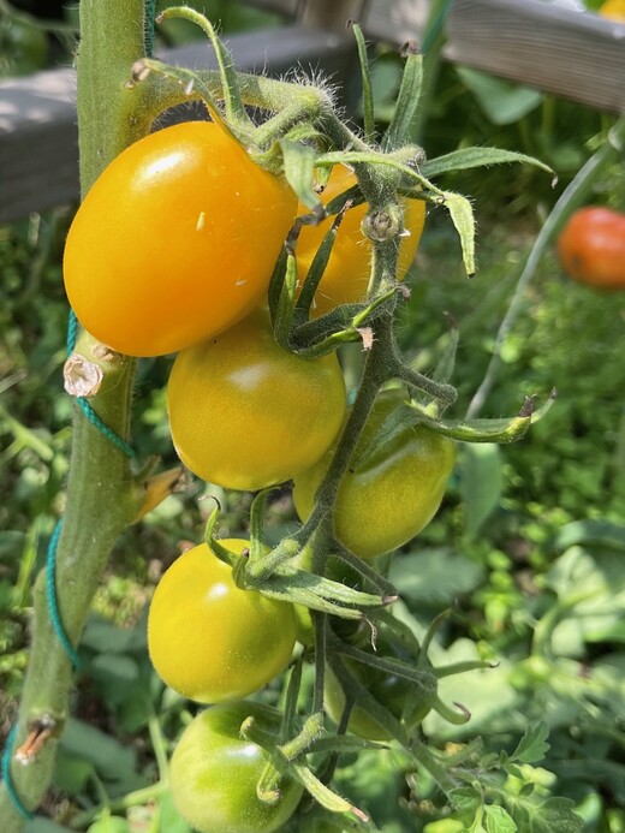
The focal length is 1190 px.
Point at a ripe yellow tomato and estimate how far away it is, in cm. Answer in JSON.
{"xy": [174, 239], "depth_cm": 17.7}
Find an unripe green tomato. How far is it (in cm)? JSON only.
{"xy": [384, 485], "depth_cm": 20.8}
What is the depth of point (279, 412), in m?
0.192
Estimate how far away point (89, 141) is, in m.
0.205
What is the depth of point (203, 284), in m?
0.179
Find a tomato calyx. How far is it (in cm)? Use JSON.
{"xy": [291, 573], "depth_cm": 20.0}
